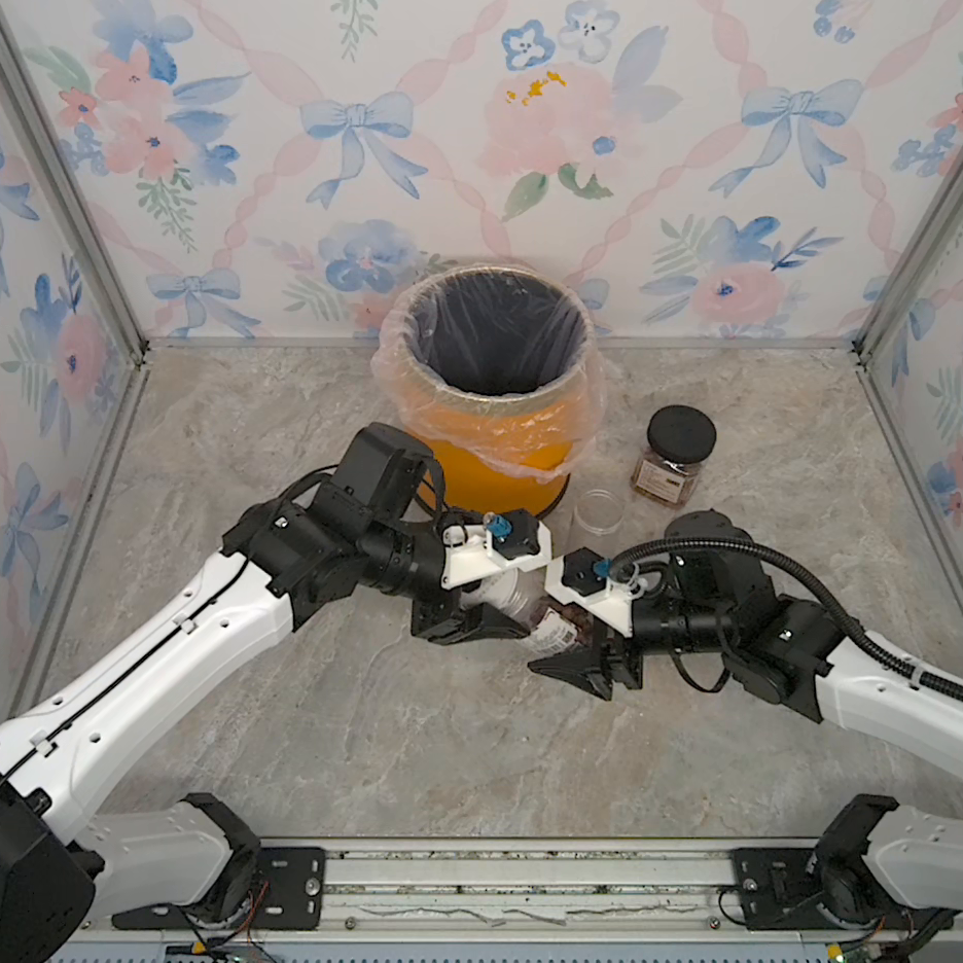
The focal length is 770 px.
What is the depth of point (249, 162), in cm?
102.3
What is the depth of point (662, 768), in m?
0.836
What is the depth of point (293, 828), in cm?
80.0
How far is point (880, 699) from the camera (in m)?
0.536
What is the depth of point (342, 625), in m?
0.934
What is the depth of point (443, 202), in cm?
107.3
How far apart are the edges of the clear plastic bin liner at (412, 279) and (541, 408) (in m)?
0.237
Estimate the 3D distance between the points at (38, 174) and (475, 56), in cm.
57.8
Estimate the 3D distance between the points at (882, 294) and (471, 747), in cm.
92.3
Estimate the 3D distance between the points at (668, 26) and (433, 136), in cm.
30.9
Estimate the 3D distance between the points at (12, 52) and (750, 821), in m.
1.179
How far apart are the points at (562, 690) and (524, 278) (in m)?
0.494
